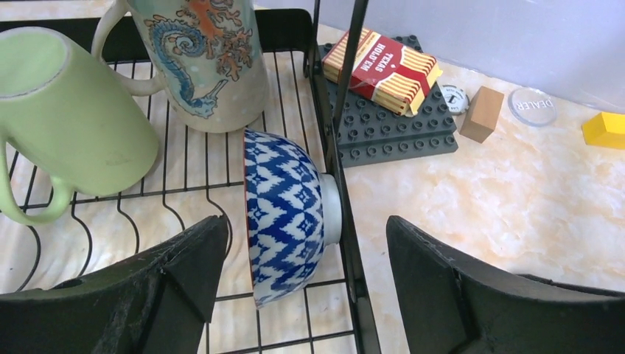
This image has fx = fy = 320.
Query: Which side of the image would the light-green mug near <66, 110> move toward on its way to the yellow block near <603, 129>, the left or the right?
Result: Right.
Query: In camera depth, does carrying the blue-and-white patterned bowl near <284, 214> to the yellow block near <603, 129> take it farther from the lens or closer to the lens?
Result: Farther.
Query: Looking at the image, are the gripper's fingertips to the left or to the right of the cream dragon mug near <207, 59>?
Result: Right.
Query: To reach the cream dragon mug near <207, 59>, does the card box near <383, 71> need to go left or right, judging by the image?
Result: Left.
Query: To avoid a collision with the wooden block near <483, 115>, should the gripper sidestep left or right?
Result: Left.
